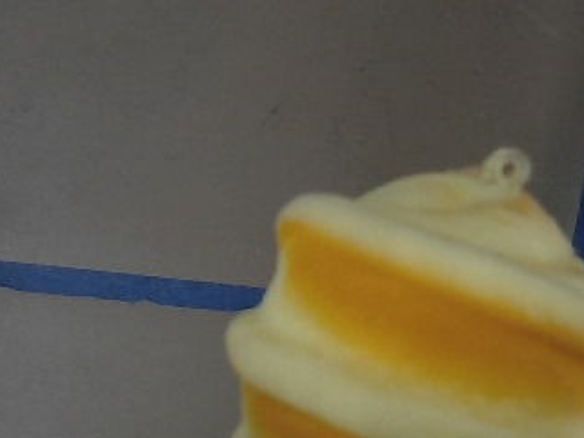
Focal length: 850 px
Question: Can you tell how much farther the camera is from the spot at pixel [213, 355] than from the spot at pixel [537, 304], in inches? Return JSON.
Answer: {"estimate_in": 8}

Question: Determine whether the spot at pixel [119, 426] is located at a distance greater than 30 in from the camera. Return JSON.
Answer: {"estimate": false}

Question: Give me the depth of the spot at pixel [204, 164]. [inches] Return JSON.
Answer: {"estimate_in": 11}

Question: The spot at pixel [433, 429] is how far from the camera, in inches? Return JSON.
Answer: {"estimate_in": 4}

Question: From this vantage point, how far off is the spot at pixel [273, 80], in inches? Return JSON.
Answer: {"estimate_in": 11}

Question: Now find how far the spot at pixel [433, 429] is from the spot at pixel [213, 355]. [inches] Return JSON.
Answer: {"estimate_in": 8}

